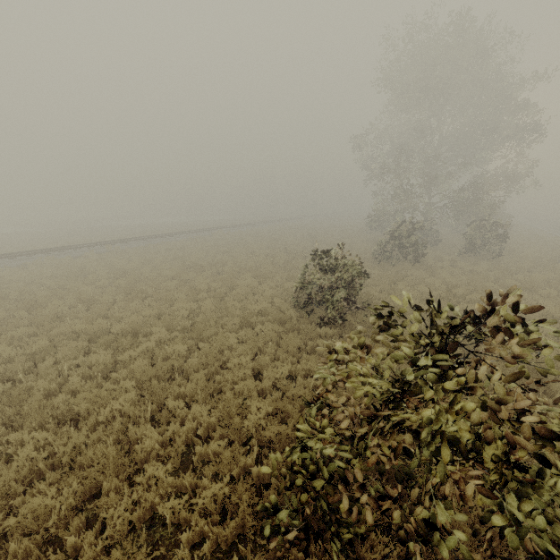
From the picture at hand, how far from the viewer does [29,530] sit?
424 cm

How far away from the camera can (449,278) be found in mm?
15237

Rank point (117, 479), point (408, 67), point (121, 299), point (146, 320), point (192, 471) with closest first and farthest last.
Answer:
point (117, 479)
point (192, 471)
point (146, 320)
point (121, 299)
point (408, 67)

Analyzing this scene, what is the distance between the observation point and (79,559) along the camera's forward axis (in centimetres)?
372

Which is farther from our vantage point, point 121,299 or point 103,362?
point 121,299

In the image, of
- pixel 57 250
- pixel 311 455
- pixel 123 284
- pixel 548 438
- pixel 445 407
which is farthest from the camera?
pixel 57 250

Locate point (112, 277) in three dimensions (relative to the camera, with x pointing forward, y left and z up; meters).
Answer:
(16.73, 9.86, 0.12)

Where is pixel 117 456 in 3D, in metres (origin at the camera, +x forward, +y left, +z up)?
(4.93, 2.81, -3.05)

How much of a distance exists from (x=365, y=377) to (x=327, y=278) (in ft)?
21.2

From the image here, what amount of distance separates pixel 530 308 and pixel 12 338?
13.3 metres

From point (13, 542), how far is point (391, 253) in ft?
68.7

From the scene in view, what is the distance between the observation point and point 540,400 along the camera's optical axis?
133 inches

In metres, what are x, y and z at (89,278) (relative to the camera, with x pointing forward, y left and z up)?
(16.36, 10.93, 0.07)

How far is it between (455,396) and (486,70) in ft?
96.0

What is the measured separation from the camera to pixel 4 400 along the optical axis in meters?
6.43

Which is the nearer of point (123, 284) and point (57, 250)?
point (123, 284)

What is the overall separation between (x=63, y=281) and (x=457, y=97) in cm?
3437

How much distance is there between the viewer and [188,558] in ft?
13.0

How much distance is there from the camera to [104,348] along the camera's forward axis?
29.6 ft

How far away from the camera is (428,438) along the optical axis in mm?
2388

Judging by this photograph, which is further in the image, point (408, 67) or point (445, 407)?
point (408, 67)

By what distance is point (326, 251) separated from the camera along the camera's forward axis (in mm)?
10319

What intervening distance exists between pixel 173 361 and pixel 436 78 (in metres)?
27.4
